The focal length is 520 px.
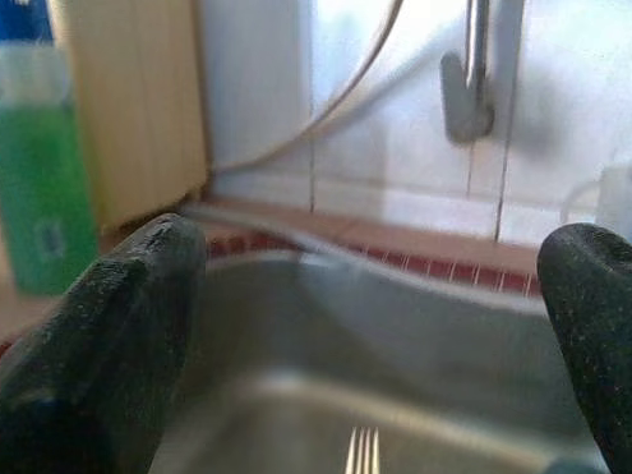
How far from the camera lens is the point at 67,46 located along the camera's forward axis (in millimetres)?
379

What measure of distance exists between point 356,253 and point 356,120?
0.131 meters

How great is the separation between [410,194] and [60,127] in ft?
0.973

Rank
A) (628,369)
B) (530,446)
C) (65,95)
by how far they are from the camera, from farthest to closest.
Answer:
1. (530,446)
2. (65,95)
3. (628,369)

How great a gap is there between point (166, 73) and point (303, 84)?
0.421ft

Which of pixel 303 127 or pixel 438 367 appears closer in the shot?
pixel 438 367

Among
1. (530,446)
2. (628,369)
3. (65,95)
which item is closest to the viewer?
(628,369)

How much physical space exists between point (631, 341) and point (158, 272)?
69 mm

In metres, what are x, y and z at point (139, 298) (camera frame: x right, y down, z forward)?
(-0.024, 0.008, 0.071)

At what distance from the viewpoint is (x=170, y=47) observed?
0.476m

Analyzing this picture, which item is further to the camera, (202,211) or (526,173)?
(202,211)

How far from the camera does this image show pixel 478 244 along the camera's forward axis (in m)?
0.454

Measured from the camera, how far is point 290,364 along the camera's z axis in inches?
19.09

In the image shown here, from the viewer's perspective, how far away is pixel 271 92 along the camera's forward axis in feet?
1.702

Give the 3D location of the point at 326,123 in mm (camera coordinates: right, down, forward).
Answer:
(10, -112, 502)

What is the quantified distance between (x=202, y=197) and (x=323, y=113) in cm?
17.6

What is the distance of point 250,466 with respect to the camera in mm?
430

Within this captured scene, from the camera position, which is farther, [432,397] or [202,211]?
[202,211]

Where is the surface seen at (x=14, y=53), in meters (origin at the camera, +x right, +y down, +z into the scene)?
(-0.188, -0.115, 0.321)

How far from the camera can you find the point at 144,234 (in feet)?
0.294

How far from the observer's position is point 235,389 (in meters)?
0.478

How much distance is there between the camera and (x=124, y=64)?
429 millimetres

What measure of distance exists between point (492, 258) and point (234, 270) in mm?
220
